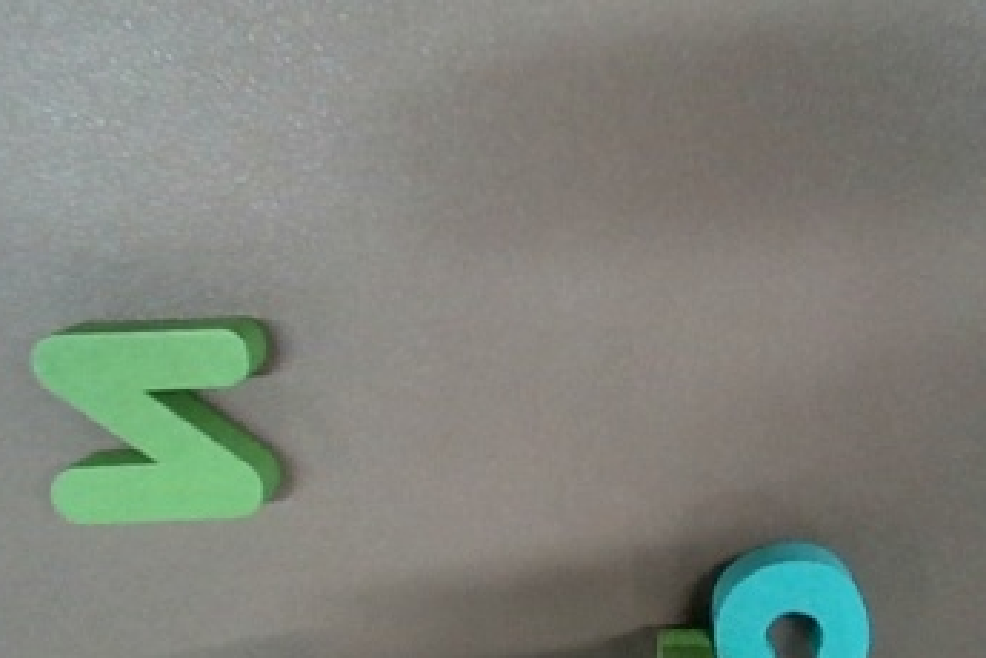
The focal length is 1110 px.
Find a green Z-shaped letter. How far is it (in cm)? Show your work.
Position in the image: (192, 464)
Endpoints: (151, 324), (160, 519)
Apparent span = √((160 - 151)² + (519 - 324)²) = 195 px
True span ≈ 3.0 cm
Depth = focal length · true span / apparent span = 1110 · 3.0 / 195 = 17.1 cm
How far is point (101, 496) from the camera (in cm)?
16.7
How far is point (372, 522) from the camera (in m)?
0.177
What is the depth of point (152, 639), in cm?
17.9
